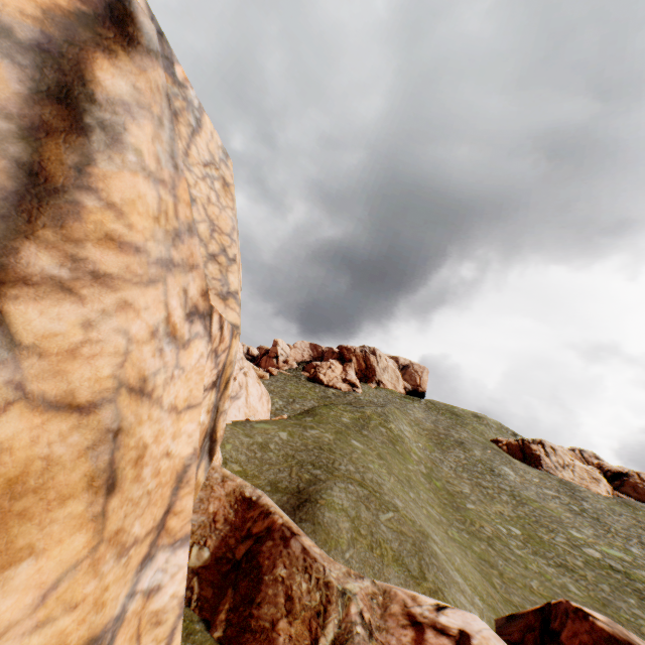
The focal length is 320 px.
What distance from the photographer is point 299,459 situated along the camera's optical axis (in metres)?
20.7

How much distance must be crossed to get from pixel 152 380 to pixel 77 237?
6.28ft

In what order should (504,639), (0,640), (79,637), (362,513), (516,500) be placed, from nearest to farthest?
(0,640) < (79,637) < (504,639) < (362,513) < (516,500)

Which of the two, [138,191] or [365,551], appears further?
[365,551]

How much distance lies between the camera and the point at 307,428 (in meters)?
27.0

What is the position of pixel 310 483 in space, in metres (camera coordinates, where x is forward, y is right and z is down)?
(17.50, -0.63, 8.72)

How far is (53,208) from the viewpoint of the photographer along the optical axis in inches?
114

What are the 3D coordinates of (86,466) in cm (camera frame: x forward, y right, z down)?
(333, -244, 148)

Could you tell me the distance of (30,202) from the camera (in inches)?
109

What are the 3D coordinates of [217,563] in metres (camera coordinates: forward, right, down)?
(10.96, -3.58, 8.20)

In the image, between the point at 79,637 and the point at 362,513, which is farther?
the point at 362,513

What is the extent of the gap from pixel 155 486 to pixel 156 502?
0.28 meters

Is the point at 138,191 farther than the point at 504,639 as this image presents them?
No

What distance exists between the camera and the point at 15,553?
2795 millimetres

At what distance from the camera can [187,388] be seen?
16.8ft

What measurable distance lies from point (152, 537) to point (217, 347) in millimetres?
3219

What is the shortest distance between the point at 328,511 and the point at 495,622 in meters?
7.67

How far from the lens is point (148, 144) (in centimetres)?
363

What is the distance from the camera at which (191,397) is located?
530 cm

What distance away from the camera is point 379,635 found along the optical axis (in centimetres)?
877

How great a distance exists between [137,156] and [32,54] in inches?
39.6

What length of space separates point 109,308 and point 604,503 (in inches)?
2258

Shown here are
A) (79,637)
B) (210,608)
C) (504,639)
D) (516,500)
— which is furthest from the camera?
(516,500)
